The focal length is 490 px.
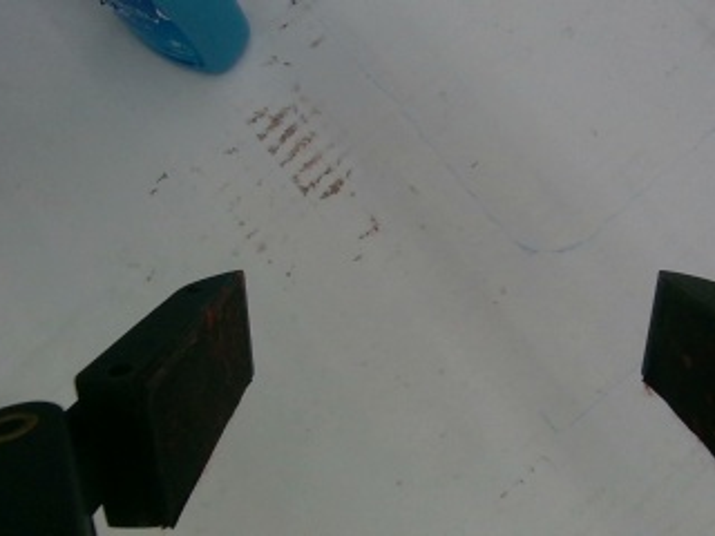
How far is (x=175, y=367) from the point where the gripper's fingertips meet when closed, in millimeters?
61

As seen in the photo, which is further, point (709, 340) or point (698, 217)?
point (698, 217)

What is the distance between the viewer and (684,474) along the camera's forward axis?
0.853 ft

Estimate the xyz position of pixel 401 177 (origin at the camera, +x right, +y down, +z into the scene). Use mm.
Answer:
(28, -57, 305)

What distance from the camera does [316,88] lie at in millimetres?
321

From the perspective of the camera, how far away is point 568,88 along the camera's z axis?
0.304m

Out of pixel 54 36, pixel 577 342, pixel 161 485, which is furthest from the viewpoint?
pixel 54 36

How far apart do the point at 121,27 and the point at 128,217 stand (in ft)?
0.437

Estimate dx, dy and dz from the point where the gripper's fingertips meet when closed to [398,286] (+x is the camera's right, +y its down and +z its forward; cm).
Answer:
(0.7, 0.5, 18.4)

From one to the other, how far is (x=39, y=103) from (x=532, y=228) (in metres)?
0.331

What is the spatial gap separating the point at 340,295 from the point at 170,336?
0.225 m

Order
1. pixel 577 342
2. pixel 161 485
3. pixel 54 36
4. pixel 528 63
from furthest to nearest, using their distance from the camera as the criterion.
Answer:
1. pixel 54 36
2. pixel 528 63
3. pixel 577 342
4. pixel 161 485

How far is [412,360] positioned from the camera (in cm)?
28.7

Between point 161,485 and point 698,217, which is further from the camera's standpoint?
point 698,217

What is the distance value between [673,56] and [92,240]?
39.3 cm

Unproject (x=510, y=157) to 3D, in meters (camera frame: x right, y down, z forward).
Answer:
(0.097, -0.070, 0.300)

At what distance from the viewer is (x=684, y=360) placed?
3.10 inches

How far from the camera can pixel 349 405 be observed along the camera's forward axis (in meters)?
0.286

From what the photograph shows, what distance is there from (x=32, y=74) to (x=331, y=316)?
0.849 ft

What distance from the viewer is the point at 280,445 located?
11.30 inches

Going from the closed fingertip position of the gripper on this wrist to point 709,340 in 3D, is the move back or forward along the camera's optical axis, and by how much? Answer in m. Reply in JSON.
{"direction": "back", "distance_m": 0.038}

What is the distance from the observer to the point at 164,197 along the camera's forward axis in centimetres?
31.9

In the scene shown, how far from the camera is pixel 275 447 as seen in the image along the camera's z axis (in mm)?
287

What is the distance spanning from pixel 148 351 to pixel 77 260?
28.8 cm

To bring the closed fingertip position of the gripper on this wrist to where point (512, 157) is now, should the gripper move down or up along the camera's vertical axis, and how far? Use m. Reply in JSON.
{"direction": "up", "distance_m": 0.077}

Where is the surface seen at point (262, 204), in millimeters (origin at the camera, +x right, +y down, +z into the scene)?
(-59, -40, 312)

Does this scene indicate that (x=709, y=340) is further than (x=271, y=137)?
No
